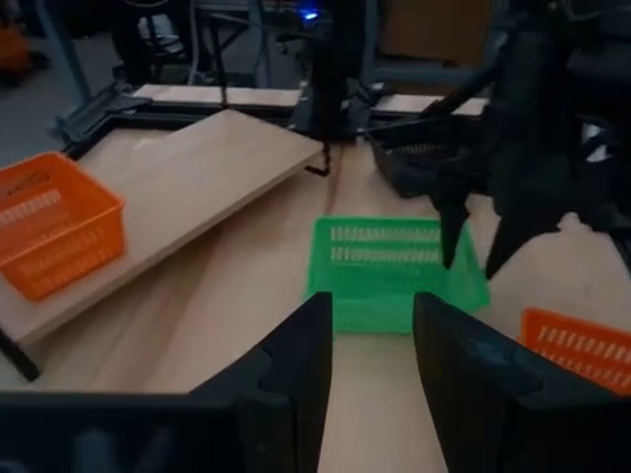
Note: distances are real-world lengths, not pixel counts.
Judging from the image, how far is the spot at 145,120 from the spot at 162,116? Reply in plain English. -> ~2.8 centimeters
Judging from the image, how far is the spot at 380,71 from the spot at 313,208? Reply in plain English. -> ~196.9 centimeters
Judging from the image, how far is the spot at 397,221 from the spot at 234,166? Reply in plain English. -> ~22.9 centimeters
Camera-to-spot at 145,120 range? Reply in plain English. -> Estimated at 71.7 centimeters.
